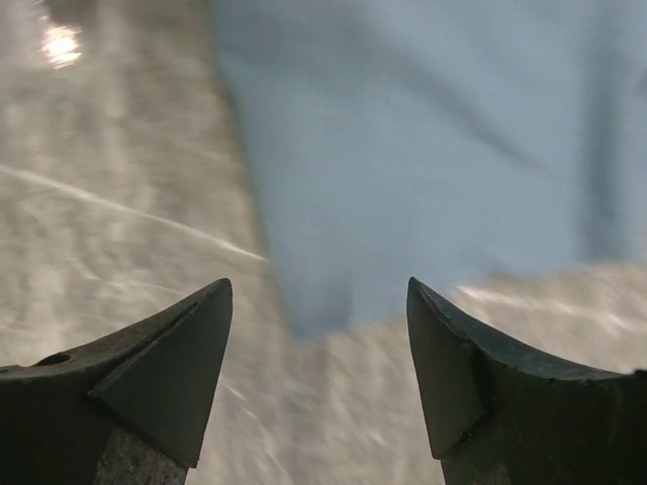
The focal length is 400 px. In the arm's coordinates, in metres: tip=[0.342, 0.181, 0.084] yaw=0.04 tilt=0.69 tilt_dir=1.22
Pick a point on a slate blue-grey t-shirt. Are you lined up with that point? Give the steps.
Slate blue-grey t-shirt: pixel (446, 141)
Where the gripper would land if lowered straight down: (283, 242)
Offset right in the picture ≈ 0.097 m
Offset up in the picture ≈ 0.053 m
Picture right, in the arm's axes = (cos(yaw), sin(yaw)) = (cos(0.04), sin(0.04)) = (0.999, 0.040)
Picture up, in the arm's axes = (-sin(yaw), cos(yaw)) = (-0.040, 0.999)
Move = offset right * picture right + offset up * picture up = 0.097 * (0.999, 0.040) + 0.053 * (-0.040, 0.999) = (0.095, 0.057) m
Target = tip + move = (0.342, 0.181) + (0.095, 0.057) = (0.437, 0.238) m
Length of the move = sqrt(0.095^2 + 0.057^2) = 0.111 m
Lined up (within 0.02 m)? 0.111 >= 0.02, so no
